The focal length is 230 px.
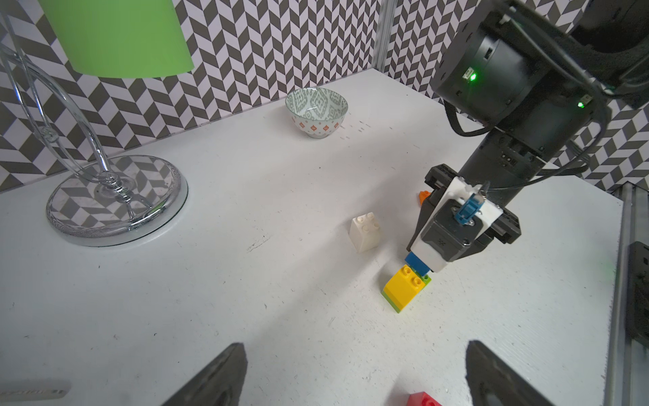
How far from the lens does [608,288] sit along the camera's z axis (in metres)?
0.331

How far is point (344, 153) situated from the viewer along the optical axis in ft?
1.427

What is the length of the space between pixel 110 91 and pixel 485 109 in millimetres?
478

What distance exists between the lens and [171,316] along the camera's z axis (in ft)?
0.772

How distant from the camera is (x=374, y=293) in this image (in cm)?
28.0

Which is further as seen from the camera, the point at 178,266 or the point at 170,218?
the point at 170,218

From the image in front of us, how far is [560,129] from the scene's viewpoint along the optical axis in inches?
7.33

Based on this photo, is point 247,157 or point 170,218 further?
point 247,157

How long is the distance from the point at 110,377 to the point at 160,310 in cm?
5.7

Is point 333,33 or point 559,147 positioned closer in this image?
point 559,147

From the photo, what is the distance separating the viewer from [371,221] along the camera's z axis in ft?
0.991

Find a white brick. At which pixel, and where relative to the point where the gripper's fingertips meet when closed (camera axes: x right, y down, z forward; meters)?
(364, 231), offset (0.030, -0.031, 0.193)

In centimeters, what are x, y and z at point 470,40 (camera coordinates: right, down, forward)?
(9.6, -12.3, 17.0)

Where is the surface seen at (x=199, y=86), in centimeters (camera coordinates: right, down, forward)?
(-25.1, -21.3, 40.1)

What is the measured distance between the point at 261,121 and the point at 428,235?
0.408 meters

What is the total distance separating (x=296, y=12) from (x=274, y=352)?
566 mm

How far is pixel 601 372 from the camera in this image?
0.260 meters

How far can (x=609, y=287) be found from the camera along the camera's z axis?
33.1 cm
